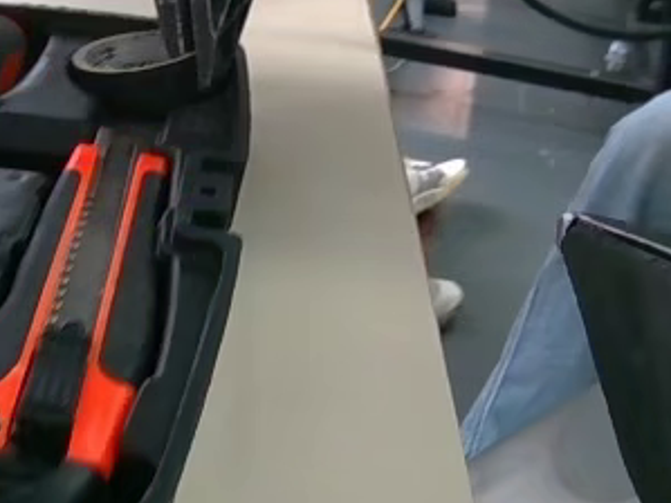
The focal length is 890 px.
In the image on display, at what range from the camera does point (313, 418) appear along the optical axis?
20.1cm

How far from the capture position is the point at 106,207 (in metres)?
0.226

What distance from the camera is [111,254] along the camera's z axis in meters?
0.210

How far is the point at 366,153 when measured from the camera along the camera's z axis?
0.309m

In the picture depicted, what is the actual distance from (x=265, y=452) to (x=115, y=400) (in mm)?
36

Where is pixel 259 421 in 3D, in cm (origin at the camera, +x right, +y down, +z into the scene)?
(-1.7, 3.7, 19.7)

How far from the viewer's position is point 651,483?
9.0cm

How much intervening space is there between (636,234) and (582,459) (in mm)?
309

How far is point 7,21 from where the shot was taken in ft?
0.962

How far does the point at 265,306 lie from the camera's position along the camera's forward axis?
23.0cm

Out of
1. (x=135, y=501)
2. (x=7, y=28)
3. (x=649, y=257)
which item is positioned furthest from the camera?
(x=7, y=28)

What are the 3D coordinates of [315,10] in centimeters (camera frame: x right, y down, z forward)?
(-1.0, -11.4, 41.7)

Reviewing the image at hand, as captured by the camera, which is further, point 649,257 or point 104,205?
point 104,205

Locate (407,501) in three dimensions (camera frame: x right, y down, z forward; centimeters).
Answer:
(1.4, 5.0, 18.6)

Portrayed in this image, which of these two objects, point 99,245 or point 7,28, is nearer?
point 99,245

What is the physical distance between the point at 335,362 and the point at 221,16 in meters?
0.118

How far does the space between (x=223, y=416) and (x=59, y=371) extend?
0.130 ft

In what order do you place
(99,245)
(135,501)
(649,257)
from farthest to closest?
(99,245) > (135,501) > (649,257)

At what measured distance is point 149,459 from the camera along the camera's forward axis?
162mm

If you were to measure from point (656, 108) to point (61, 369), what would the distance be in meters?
0.900

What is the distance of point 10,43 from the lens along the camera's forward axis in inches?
11.13

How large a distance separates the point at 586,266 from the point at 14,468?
105 mm
